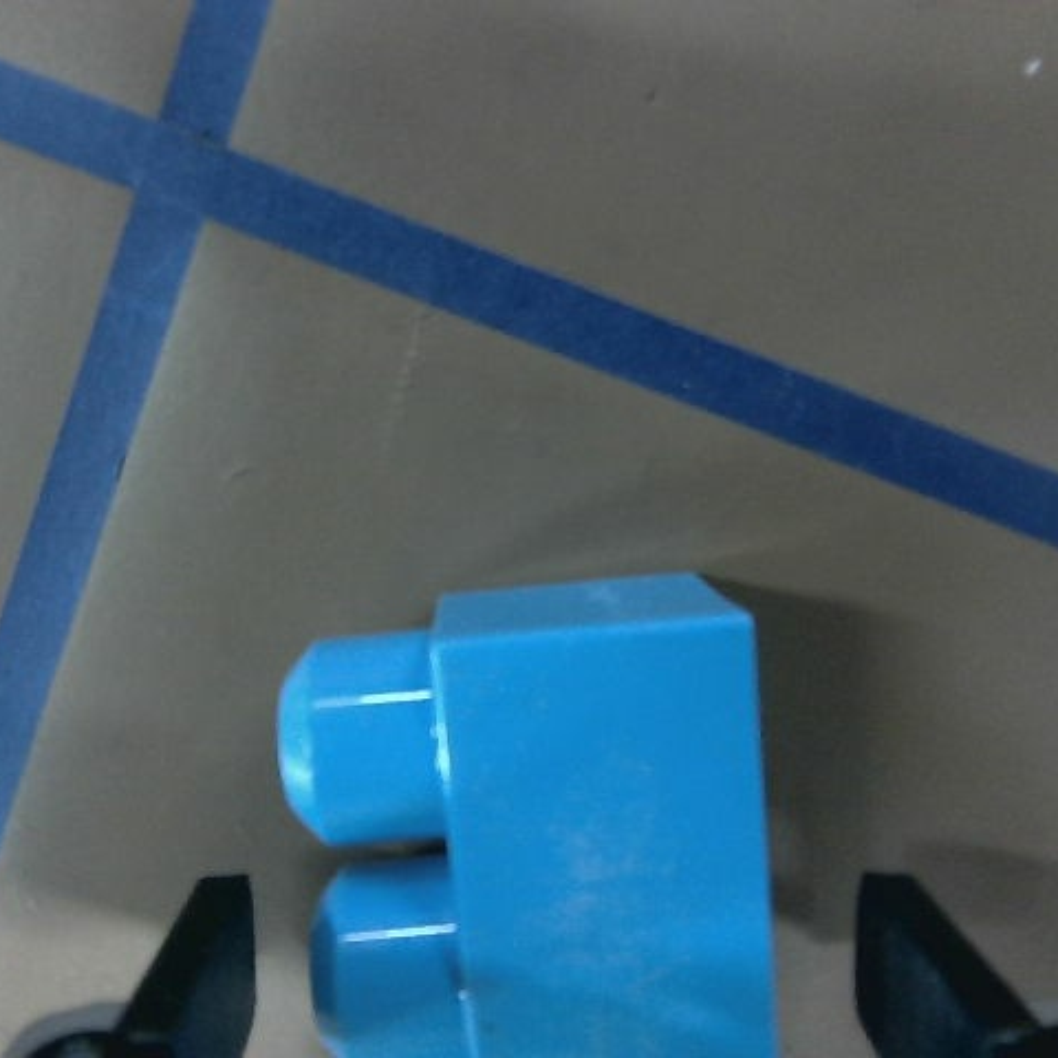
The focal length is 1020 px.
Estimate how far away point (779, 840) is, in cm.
15.5
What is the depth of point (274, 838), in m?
0.15
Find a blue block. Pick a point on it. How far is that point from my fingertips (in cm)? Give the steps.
Where the fingertips would meet: pixel (563, 899), depth ~ 16.0 cm
Blue block: pixel (563, 732), depth ~ 12.0 cm
Ahead = object depth - fingertip depth = 12.0 - 16.0 = -4.0 cm
Right of the fingertips ~ -0.3 cm
Down from the fingertips ~ -3.4 cm
Straight-line distance = sqrt(ahead**2 + right**2 + down**2) = sqrt((-4.0)**2 + (-0.3)**2 + (-3.4)**2) = 5.3 cm
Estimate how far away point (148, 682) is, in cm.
15.0
